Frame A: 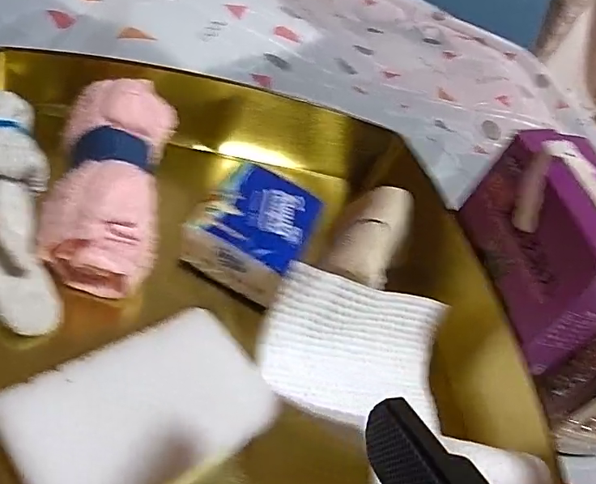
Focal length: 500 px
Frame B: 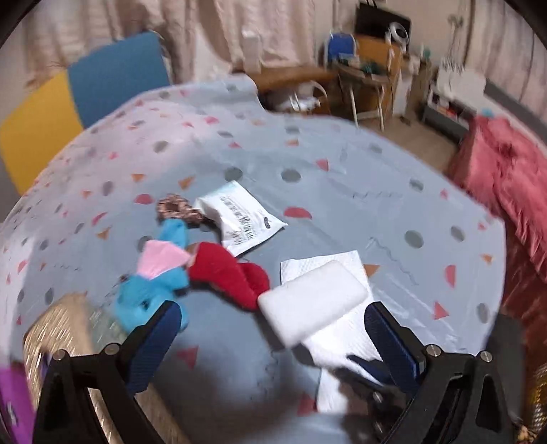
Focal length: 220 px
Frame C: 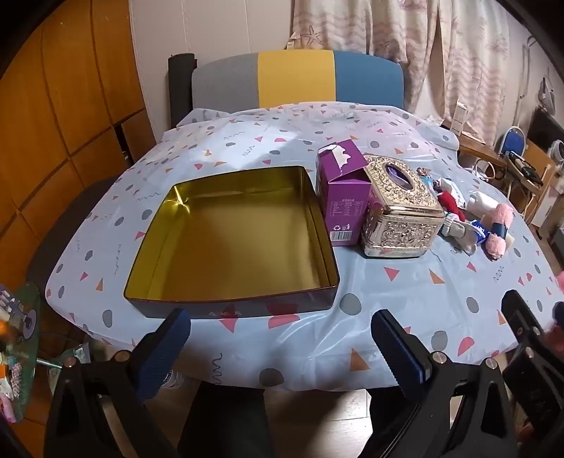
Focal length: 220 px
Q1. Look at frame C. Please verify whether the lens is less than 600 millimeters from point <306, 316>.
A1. Yes

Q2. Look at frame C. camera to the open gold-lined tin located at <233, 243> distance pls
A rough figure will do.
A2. 347 millimeters

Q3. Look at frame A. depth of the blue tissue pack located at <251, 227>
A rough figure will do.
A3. 230 millimeters

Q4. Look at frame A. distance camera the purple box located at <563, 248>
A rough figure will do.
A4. 218 millimeters

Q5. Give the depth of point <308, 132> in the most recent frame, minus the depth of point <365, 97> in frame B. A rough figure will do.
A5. -830 millimeters

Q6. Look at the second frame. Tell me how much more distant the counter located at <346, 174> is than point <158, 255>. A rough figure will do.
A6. 135 millimeters

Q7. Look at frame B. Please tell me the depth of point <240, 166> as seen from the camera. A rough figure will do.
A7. 368 millimeters

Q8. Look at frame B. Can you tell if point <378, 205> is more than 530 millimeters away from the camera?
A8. No

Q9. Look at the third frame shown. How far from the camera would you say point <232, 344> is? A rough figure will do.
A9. 240 millimeters

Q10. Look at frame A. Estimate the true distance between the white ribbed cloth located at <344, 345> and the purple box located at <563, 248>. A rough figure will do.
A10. 118 millimeters

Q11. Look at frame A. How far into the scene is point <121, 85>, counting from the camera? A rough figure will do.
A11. 246 millimeters

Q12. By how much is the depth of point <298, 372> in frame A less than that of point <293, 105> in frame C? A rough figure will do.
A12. 677 millimeters

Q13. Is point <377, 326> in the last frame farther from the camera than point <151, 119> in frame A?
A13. No

